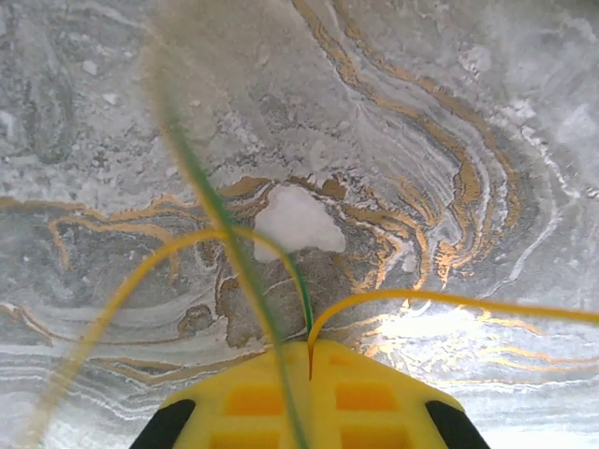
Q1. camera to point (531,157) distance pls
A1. 8.4 centimetres

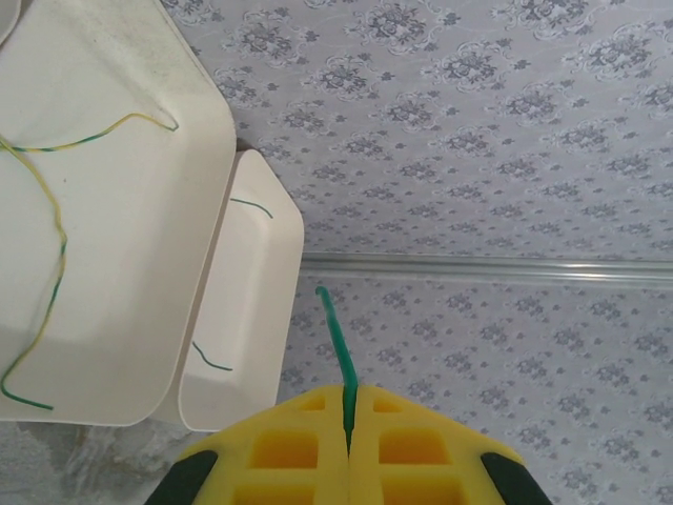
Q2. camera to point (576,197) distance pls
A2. 58.5 centimetres

